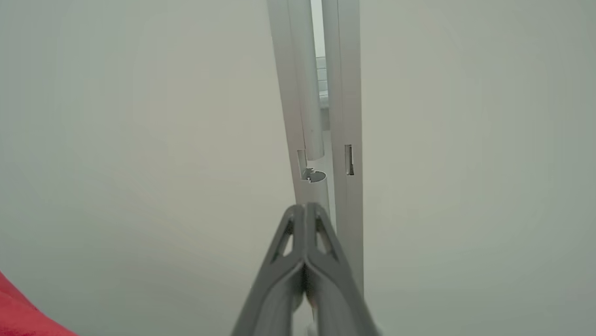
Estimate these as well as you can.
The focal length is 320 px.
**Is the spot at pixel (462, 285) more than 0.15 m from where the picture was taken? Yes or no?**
yes

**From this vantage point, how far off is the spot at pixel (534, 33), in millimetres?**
262 mm

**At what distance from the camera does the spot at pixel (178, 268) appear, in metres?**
0.444 m

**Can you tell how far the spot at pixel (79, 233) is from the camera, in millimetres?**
459 mm

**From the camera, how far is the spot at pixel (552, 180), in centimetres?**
30.3 cm

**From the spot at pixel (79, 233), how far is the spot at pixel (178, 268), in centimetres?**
15.9 cm

